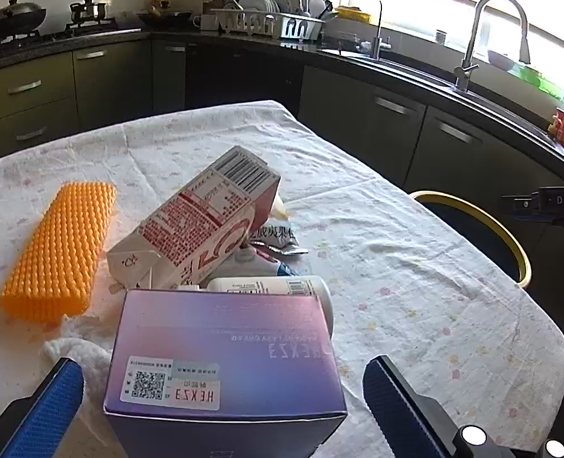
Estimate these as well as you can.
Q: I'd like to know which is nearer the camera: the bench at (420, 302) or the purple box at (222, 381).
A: the purple box
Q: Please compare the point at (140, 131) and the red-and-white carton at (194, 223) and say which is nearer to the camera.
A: the red-and-white carton at (194, 223)
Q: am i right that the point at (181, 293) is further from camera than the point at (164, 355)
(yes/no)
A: yes
